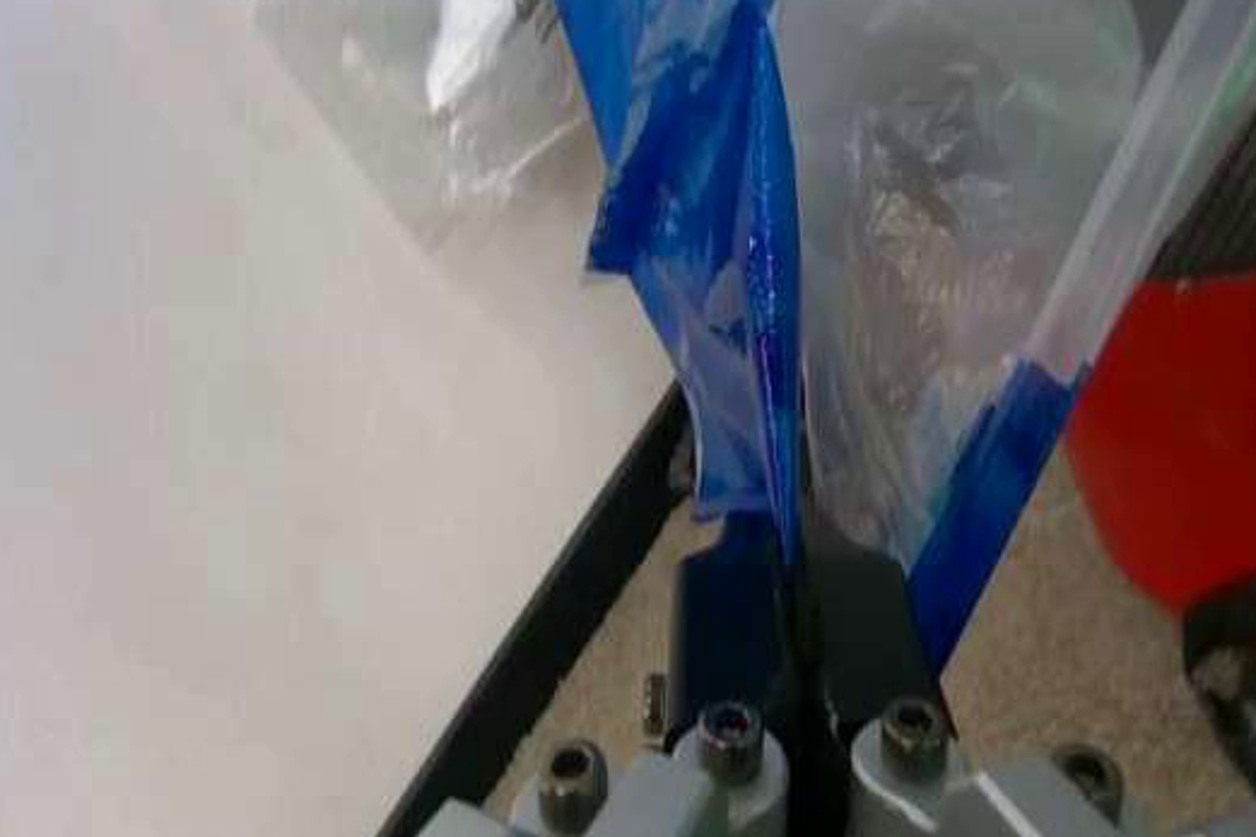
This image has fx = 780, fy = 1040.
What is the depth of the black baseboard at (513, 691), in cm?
50.9
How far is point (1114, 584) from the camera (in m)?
0.33
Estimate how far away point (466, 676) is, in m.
0.52
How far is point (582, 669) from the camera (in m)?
0.54
